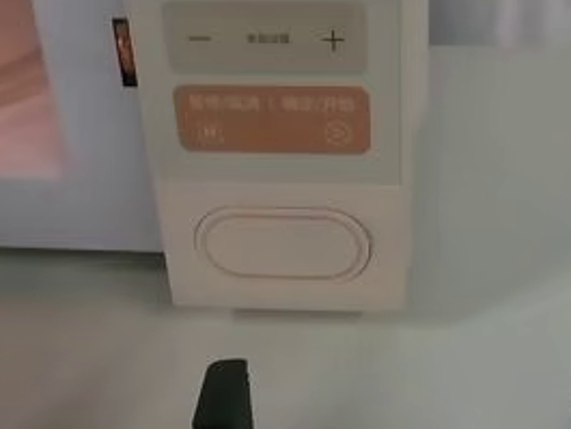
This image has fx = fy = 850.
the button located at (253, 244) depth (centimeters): 27.6
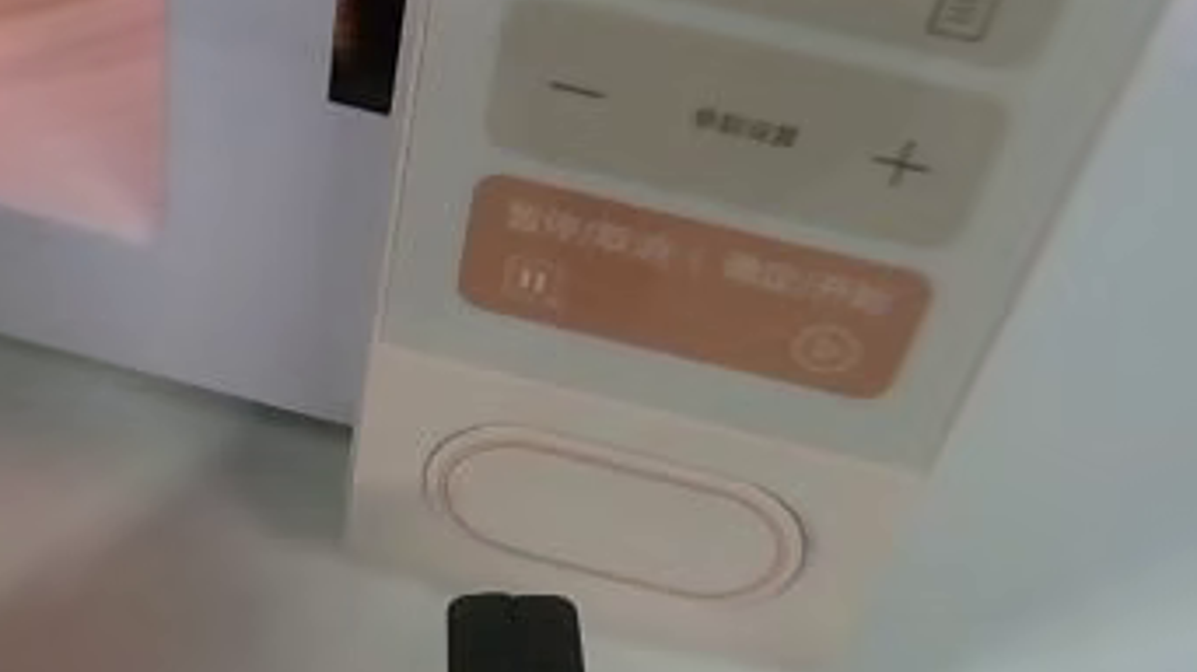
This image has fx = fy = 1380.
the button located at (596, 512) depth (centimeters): 20.9
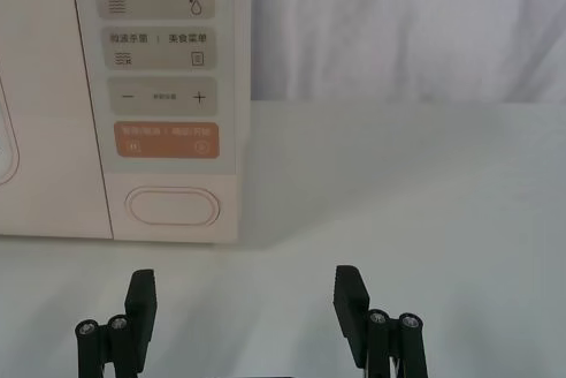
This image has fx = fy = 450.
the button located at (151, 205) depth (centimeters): 27.6
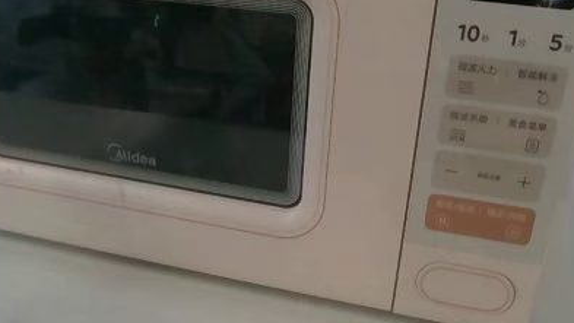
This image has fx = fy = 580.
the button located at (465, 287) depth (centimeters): 34.0
